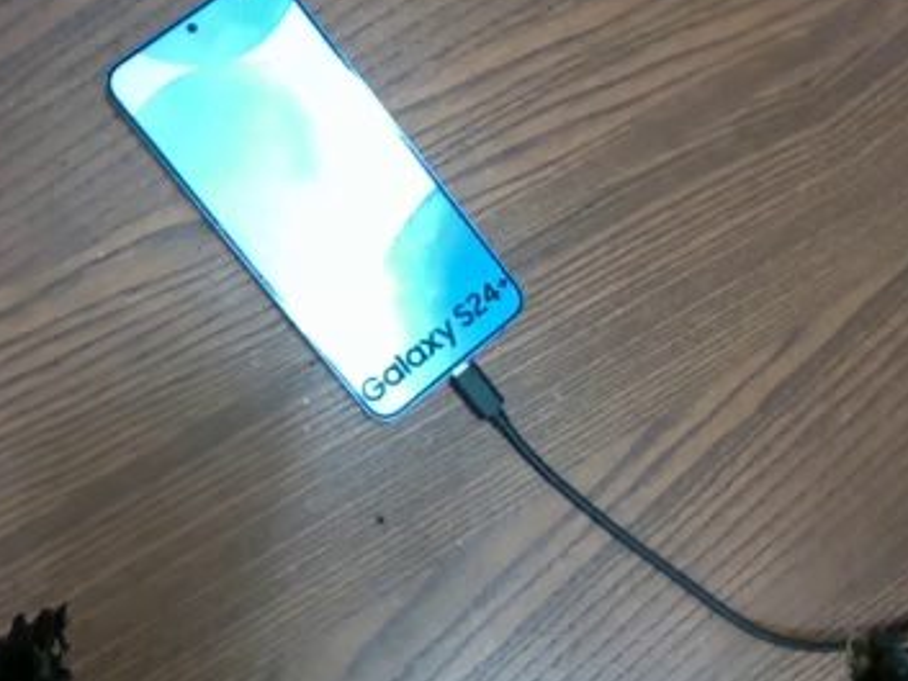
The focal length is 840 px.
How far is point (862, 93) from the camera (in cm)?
36.9
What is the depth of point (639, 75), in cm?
34.3
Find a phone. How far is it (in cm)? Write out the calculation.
Location: (255, 114)
Endpoints: (180, 18), (456, 366)
Apparent size = √((456 − 180)² + (366 − 18)²) = 444 px
Actual size ≈ 15.8 cm
Distance from the camera = focal length × actual size / apparent size = 840 × 15.8 / 444 = 29.9 cm
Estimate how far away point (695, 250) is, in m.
0.350
